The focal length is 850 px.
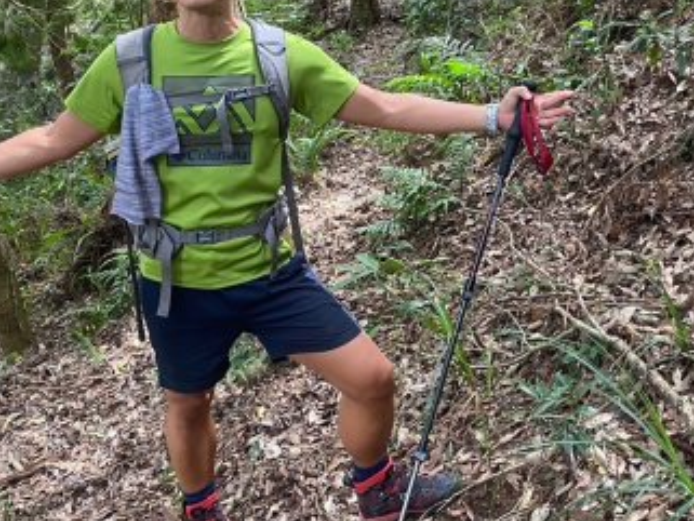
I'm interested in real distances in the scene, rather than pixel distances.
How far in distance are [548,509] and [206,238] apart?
4.88 feet

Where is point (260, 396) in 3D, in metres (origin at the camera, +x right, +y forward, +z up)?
(-0.43, 4.31, -0.67)

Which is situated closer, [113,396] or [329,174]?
[113,396]

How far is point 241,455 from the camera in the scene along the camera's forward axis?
399cm

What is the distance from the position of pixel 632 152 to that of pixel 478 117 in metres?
1.73

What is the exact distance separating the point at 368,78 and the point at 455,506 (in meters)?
5.59

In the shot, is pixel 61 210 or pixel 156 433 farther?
pixel 61 210

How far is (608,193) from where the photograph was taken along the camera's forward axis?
13.5 ft

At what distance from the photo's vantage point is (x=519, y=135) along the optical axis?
2913 mm

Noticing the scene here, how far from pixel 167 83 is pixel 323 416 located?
6.08 ft

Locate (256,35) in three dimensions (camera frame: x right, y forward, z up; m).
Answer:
(-0.31, 2.84, 0.76)

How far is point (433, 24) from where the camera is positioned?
8572mm

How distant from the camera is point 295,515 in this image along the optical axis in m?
3.54

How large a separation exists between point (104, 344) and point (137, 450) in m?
1.25

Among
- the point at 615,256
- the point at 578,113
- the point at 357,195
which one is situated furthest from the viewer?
the point at 357,195

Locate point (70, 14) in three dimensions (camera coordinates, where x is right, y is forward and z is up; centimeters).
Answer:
(-223, 680, 199)

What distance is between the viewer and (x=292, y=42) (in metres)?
2.87

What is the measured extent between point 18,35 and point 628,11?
4.62 metres

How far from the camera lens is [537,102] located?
290 centimetres

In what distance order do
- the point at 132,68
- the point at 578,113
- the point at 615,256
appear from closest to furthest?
the point at 132,68 → the point at 615,256 → the point at 578,113

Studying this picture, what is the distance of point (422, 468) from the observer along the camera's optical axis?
134 inches

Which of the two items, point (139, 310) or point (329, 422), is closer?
point (139, 310)

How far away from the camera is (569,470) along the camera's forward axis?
9.85 ft
